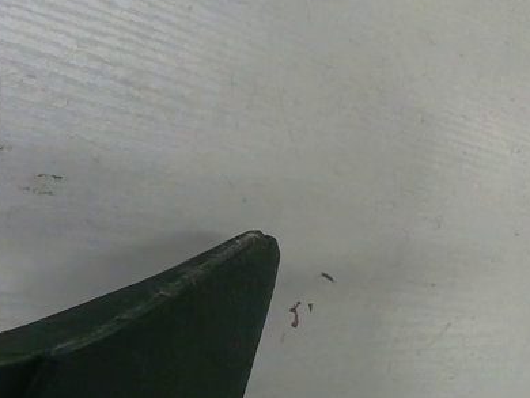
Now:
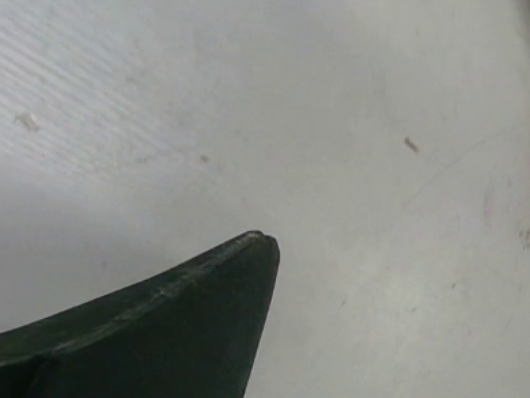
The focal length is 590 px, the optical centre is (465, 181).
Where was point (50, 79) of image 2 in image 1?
out of view
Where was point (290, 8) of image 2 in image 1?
out of view
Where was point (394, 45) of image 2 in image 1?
out of view
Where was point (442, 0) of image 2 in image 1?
out of view
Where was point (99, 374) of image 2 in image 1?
on the gripper
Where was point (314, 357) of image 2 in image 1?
[456, 63]
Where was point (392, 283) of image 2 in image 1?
out of view
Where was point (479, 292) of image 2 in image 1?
out of view
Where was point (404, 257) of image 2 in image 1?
out of view
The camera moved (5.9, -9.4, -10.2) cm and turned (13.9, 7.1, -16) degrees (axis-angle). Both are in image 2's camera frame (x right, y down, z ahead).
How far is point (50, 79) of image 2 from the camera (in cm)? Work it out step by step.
In image 1: out of view, so can't triangulate
Depth by eye ≈ 24.4 cm
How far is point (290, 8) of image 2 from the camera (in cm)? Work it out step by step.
In image 1: out of view, so can't triangulate
Depth by eye ≈ 31.0 cm
